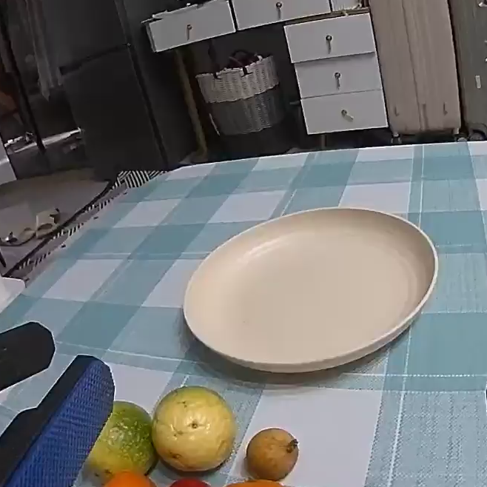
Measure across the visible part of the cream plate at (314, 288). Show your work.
Physical size ≈ 21.4 cm
Edge pixels: (185, 316), (437, 264)
Apparent size = √((437 − 185)² + (316 − 264)²) = 257 px
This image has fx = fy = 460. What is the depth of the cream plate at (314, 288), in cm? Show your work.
Distance = focal length × physical size / apparent size = 460 × 21.4 / 257 = 38.3 cm
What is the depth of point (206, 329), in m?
0.36
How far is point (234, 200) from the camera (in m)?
0.63
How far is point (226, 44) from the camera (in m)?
2.16
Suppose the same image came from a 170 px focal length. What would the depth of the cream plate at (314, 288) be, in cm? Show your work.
Distance = focal length × physical size / apparent size = 170 × 21.4 / 257 = 14.2 cm
